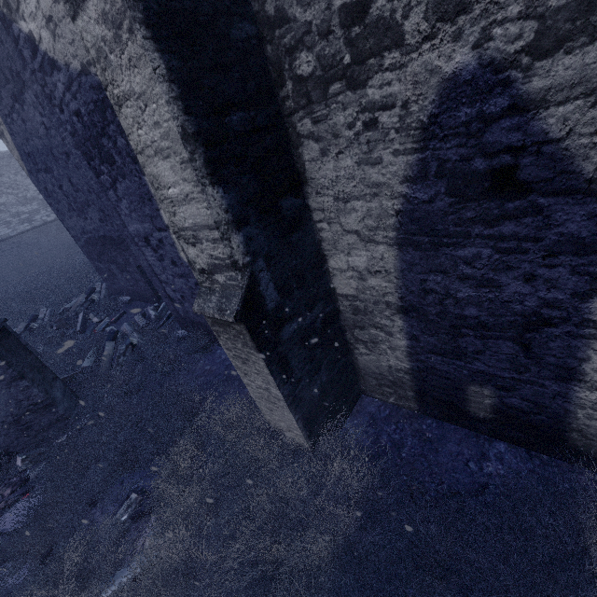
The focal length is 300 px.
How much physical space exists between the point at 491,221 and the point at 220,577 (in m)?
3.52

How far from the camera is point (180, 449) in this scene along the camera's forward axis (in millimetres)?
3846

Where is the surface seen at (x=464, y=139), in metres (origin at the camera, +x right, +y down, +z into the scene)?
(1.03, -0.99, 1.85)

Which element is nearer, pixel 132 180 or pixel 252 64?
pixel 252 64

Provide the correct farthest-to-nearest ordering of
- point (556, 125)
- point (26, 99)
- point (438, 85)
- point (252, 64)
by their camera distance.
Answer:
point (26, 99) → point (252, 64) → point (438, 85) → point (556, 125)

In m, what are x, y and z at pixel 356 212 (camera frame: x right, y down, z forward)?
(0.50, -0.75, 2.58)

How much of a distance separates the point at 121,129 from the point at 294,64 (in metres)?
2.87

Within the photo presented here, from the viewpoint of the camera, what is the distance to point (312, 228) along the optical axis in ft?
9.68

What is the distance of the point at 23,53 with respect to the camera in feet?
13.8

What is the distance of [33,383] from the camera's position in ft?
15.6

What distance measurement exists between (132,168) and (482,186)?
4.40 m

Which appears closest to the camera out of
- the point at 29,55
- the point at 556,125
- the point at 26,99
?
the point at 556,125

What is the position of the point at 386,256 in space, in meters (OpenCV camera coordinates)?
(0.78, -0.38, 2.65)

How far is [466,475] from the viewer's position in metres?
2.96

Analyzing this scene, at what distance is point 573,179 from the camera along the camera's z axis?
5.48 feet

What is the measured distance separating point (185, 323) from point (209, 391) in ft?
7.49

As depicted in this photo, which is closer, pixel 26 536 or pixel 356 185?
pixel 356 185

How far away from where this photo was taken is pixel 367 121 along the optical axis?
212 centimetres

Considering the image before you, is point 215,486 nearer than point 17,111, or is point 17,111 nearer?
point 215,486

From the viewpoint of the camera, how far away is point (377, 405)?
3939mm

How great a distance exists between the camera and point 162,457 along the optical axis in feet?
13.4

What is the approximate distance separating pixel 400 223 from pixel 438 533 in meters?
2.74

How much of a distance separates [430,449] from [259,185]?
3226 mm
